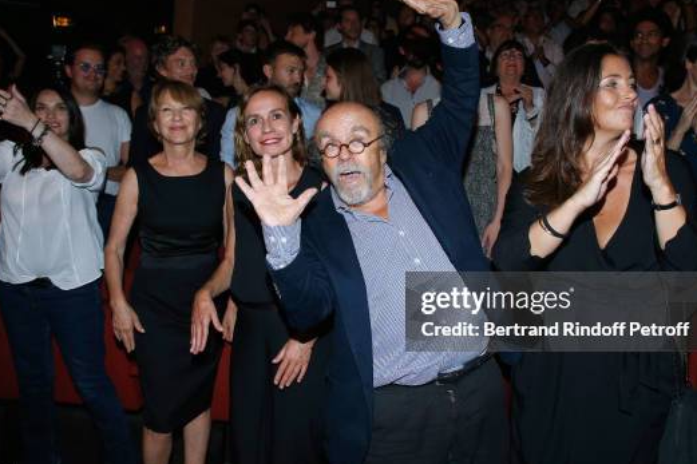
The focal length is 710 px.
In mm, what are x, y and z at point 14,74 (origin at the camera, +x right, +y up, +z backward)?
(-3657, 1726, -7686)

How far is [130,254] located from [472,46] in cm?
272

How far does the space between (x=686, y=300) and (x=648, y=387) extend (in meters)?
0.27

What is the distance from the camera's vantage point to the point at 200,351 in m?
2.84

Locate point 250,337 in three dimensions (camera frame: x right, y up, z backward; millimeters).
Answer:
(-357, -386, -2604)

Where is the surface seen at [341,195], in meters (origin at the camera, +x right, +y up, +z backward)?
(-0.02, 0.11, -2.19)

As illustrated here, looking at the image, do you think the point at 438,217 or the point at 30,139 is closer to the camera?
the point at 438,217

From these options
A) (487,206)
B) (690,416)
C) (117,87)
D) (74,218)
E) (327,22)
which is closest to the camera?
(690,416)

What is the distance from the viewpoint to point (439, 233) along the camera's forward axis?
2183 millimetres

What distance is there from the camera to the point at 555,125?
7.31 feet

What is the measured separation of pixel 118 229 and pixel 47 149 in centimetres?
43

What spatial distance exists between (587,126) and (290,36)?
3.22m

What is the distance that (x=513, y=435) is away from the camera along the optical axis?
2262 millimetres

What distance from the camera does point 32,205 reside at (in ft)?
9.98

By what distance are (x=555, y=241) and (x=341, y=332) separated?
2.13 feet

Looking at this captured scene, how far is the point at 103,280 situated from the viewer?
3.60 m

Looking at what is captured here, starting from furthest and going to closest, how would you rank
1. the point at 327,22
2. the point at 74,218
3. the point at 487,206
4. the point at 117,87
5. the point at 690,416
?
the point at 327,22, the point at 117,87, the point at 487,206, the point at 74,218, the point at 690,416

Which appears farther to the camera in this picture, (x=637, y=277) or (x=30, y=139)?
(x=30, y=139)

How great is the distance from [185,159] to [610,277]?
70.2 inches

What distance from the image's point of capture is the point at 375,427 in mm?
2117

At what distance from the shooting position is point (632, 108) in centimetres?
214

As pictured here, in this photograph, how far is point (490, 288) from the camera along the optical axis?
87.7 inches

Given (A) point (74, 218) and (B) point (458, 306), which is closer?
(B) point (458, 306)
